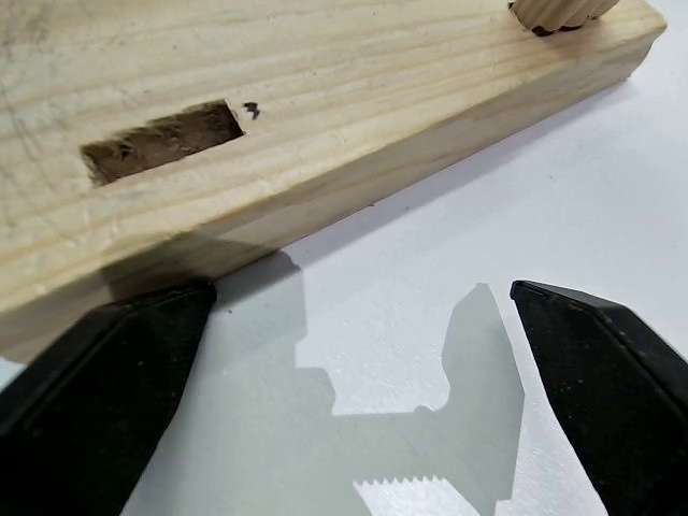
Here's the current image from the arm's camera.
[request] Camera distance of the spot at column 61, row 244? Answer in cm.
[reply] Looks like 6.5 centimetres.
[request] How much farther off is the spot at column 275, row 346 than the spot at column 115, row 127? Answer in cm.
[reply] 2.1 centimetres farther.
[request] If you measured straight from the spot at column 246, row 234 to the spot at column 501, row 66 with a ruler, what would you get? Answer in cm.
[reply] Around 9.5 centimetres, point to point.
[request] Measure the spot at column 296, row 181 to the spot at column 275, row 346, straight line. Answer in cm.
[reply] They're about 4.8 centimetres apart.
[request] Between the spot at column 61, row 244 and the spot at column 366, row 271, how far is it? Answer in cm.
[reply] 7.5 centimetres or so.
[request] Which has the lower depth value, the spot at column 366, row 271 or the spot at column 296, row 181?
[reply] Pretty sure it's the spot at column 296, row 181.
